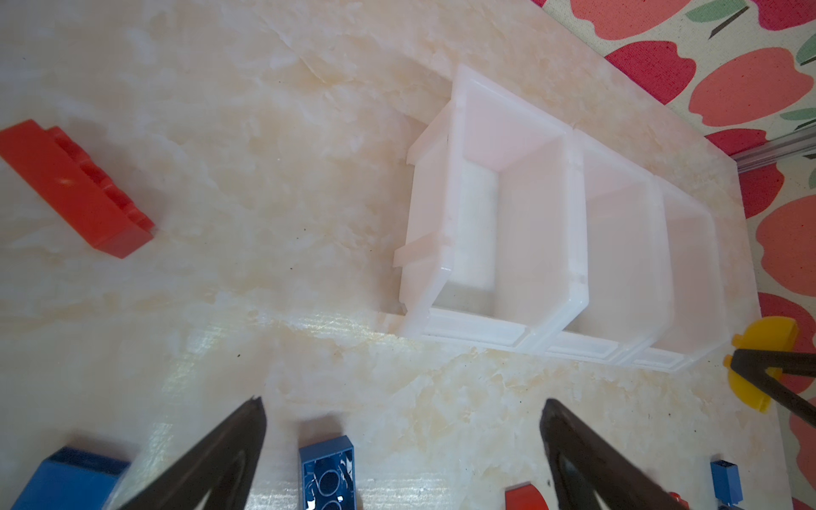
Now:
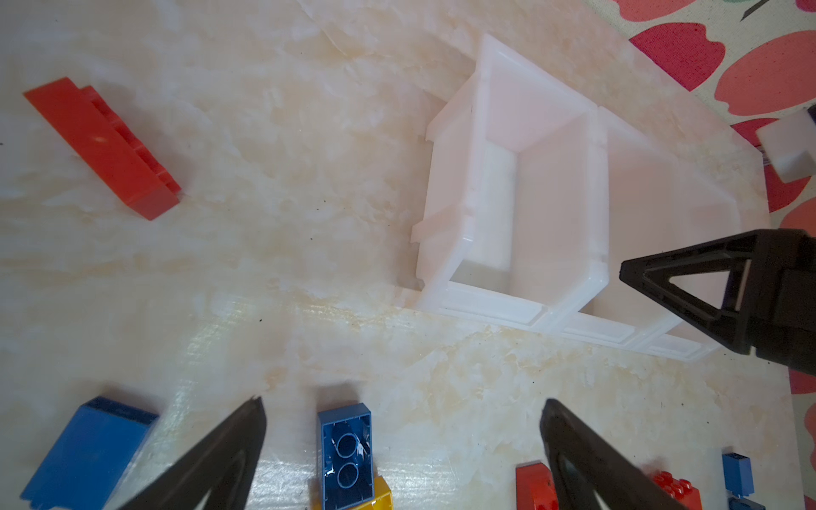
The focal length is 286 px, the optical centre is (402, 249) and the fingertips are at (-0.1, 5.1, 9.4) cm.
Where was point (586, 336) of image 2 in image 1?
[571, 354]
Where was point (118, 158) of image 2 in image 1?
[85, 199]
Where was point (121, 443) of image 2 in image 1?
[87, 498]
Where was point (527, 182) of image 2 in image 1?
[509, 202]
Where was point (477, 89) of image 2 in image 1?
[453, 119]
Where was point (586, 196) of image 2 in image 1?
[564, 218]
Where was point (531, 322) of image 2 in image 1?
[515, 344]
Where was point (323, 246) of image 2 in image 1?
[303, 275]
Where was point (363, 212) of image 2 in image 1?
[344, 238]
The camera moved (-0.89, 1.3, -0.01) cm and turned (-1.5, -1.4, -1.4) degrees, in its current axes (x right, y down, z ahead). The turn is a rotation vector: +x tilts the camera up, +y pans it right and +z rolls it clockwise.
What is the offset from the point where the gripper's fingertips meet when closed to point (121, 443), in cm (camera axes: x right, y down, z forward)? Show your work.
Same point in image 1: (87, 498)
Lens distortion: small, but non-square pixels can throw off triangulation
Depth by eye ≈ 14.3 cm
Right of the camera ≈ -14.1 cm
Down from the camera ≈ 9.1 cm
Offset = (right, down, depth) − fingertips = (-14.1, 9.1, 14.3) − (-0.1, 5.1, 9.4) = (-14.0, 4.0, 4.9) cm
Is that point where the fingertips would close? no
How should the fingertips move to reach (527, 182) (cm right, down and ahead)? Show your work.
Same point in image 1: (509, 202)
Lens distortion: small, but non-square pixels can throw off triangulation
Depth by eye ≈ 28.2 cm
Right of the camera ≈ 12.3 cm
Down from the camera ≈ -6.1 cm
Offset = (right, down, depth) − fingertips = (12.3, -6.1, 28.2) − (-0.1, 5.1, 9.4) = (12.4, -11.2, 18.8) cm
Is that point where the fingertips would close? no
